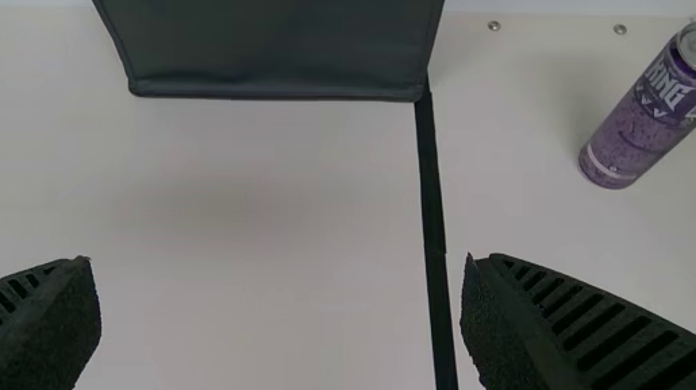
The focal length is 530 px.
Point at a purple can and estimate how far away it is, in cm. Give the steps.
Location: (664, 109)
Opposite edges: (639, 77), (690, 133)
Apparent size = √((690 − 639)² + (133 − 77)²) = 76 px
Actual size ≈ 6.0 cm
Depth = focal length × actual size / apparent size = 530 × 6.0 / 76 = 41.8 cm
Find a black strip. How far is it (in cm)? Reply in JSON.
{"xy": [437, 280], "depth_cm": 46.1}
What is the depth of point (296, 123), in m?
0.529
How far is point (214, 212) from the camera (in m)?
0.486
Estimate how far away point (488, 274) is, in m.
0.103
